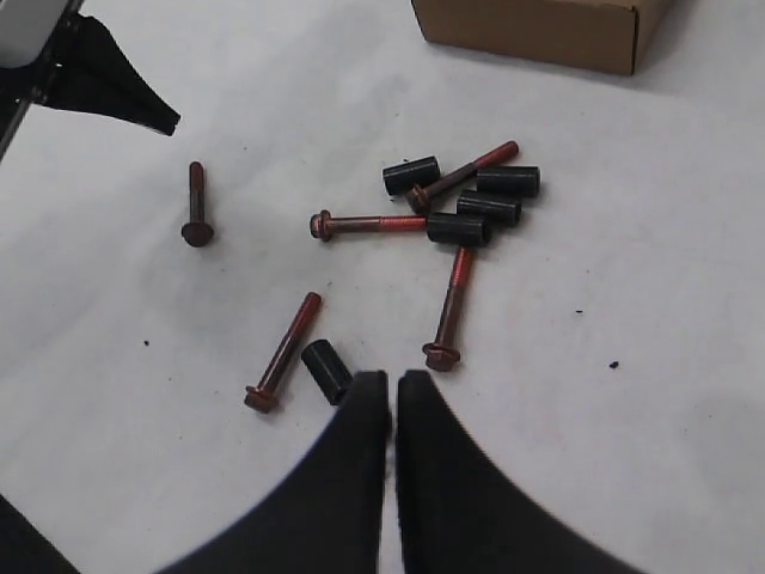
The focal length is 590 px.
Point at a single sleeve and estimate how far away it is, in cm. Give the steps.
Location: (325, 371)
Opposite edges: (314, 380), (342, 362)
Size in pixels = √((342 − 314)² + (380 − 362)²) = 33 px
Actual size ≈ 1.8 cm
Depth = focal length × actual size / size in pixels = 590 × 1.8 / 33 = 32.2 cm
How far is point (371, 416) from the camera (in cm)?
10.7
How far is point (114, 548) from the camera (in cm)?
31.7
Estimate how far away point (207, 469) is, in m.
0.321
